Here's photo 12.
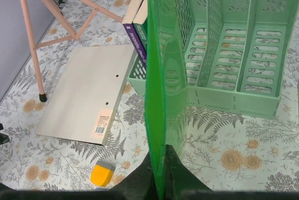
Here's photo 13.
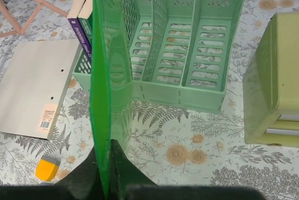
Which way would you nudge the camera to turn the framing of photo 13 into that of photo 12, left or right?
left
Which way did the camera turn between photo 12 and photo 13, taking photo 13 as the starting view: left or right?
left
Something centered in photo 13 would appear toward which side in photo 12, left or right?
right
